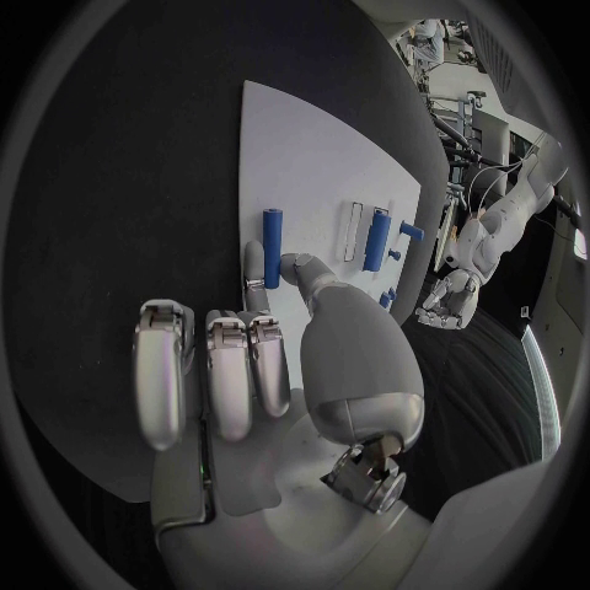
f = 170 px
**Give me the range from the camera to the point at (284, 151). No need to be exact.**
The camera is 11 centimeters from the point at (284, 151).

**Which is more close to camera, the point at (209, 236) or the point at (352, 242)?**
The nearer one is the point at (209, 236).

**For this image, determine the depth of the point at (232, 156). No need to be exact.**
9 centimeters from the camera.

**how much further is the point at (419, 188) than the point at (253, 144) from the cam
No need to be exact.**
Approximately 18 centimeters.

**Determine the distance from the point at (284, 151) to the point at (209, 236). No need to be exact.**
8 centimeters or so.

